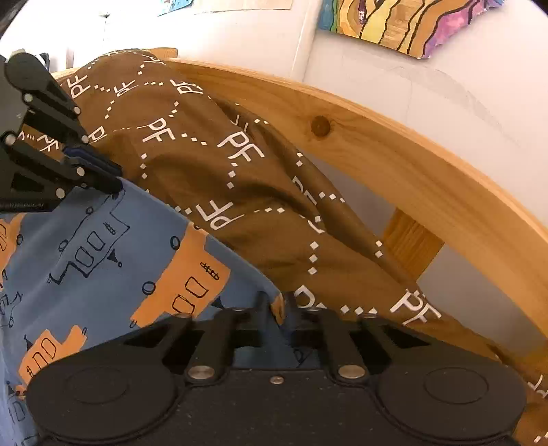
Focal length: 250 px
How far is point (223, 152) from where the picture was taken?
That's 200 millimeters.

How far off is point (338, 227) from whoever took this picture?
Looks like 190 millimeters.

Point (134, 107) vs point (341, 347), which is nearer the lens?
I'd say point (341, 347).

Camera-wise, point (350, 355) or point (337, 238), which is closer?
Point (350, 355) sits closer.

